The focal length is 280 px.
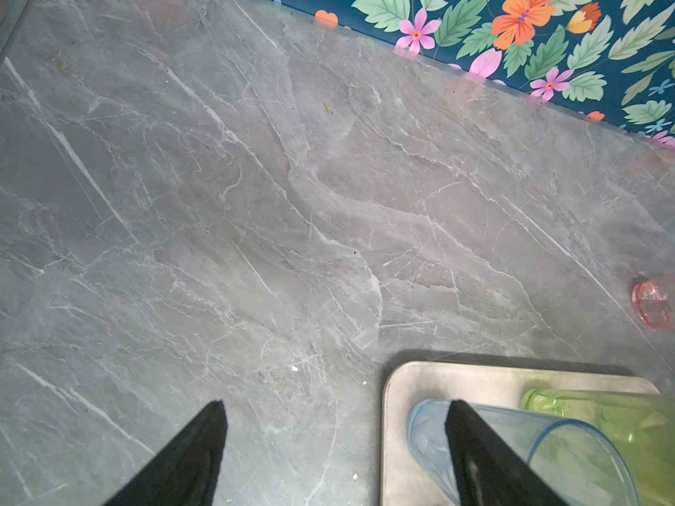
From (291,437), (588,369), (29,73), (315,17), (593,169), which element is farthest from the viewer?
(593,169)

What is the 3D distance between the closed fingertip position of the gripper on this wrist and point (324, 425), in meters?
0.192

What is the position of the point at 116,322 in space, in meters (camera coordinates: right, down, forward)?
(-0.185, 0.054, 0.239)

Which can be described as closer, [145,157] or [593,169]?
[145,157]

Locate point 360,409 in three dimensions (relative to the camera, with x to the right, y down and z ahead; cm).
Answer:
(2.2, 14.0, 27.1)

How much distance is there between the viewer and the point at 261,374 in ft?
0.844

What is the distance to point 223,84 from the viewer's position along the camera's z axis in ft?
1.055

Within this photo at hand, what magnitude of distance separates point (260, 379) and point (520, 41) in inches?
21.39

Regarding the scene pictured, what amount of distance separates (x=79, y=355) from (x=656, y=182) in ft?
2.727

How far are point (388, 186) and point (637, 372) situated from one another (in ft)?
1.332

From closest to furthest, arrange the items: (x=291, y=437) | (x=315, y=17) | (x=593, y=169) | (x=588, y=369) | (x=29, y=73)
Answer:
(x=291, y=437) < (x=29, y=73) < (x=588, y=369) < (x=315, y=17) < (x=593, y=169)

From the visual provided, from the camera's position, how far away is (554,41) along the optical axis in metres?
0.411

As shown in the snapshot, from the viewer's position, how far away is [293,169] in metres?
0.318

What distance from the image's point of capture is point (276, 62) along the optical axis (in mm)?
348

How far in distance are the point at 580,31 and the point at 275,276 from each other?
0.522 metres

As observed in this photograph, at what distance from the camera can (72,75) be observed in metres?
0.281

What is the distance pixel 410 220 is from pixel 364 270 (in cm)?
8.6

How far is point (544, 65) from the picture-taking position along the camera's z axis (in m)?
0.443

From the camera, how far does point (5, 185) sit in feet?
0.798

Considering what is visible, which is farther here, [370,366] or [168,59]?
[168,59]

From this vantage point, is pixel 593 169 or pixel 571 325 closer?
pixel 571 325

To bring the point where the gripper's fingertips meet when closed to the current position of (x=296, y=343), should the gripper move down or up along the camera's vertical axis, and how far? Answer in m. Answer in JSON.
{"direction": "down", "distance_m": 0.029}

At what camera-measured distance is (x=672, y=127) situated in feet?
1.735

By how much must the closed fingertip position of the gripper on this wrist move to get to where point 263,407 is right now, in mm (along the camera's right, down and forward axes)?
(-66, 76, 157)

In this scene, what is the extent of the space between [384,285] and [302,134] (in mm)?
187

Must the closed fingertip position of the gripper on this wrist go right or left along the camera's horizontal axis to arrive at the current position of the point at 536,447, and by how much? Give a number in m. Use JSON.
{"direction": "right", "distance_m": 0.108}

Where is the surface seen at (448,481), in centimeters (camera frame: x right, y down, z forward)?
(8.1, 15.6, 20.5)
